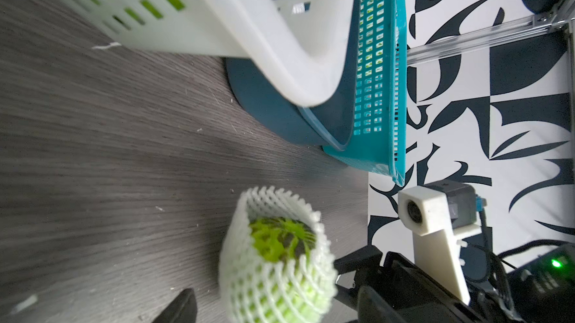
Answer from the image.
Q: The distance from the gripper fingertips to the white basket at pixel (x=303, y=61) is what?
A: Roughly 88 millimeters.
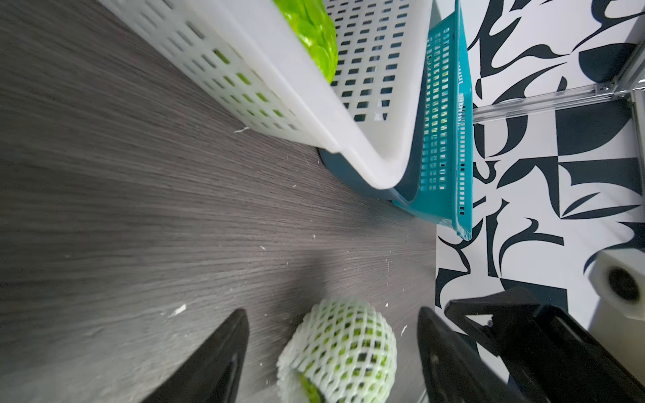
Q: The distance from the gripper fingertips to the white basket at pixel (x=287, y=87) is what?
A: Roughly 85 millimeters.
